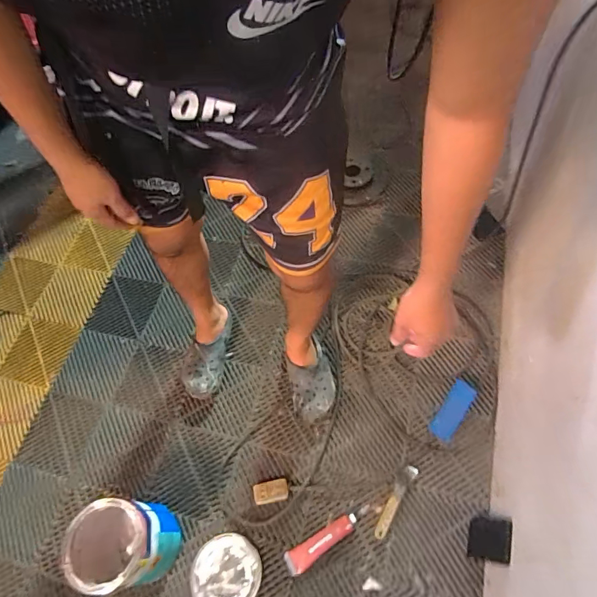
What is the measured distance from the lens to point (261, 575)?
3.125ft

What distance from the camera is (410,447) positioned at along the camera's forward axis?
104.1 cm

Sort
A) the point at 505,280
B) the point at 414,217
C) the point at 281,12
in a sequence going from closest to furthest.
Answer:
the point at 281,12
the point at 505,280
the point at 414,217

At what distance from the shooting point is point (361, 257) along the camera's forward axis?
1.343m

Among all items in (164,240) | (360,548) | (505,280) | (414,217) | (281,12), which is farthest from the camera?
(414,217)

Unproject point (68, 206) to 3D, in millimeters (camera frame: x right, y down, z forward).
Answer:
(-784, -312, 1511)

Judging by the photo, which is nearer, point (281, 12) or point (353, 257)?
point (281, 12)

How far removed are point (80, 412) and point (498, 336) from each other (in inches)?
44.09

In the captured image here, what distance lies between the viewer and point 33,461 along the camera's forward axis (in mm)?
1127

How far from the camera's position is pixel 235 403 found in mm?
1147

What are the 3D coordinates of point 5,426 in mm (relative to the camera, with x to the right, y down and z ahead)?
(-776, 339, 1173)

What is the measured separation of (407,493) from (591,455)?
1.639 ft

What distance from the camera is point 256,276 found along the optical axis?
134.2cm

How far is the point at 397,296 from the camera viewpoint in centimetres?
123.1

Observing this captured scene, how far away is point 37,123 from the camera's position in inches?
19.23

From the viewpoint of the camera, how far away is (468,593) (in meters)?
0.876

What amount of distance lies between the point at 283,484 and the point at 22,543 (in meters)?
0.616

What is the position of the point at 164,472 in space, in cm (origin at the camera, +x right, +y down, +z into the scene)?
(-32.9, 42.7, 108.2)

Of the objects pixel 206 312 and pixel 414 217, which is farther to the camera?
pixel 414 217

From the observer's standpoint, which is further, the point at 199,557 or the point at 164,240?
the point at 199,557

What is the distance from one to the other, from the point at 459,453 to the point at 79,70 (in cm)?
100.5

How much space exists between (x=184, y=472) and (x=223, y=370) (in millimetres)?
263

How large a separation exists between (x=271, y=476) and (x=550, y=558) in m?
0.604
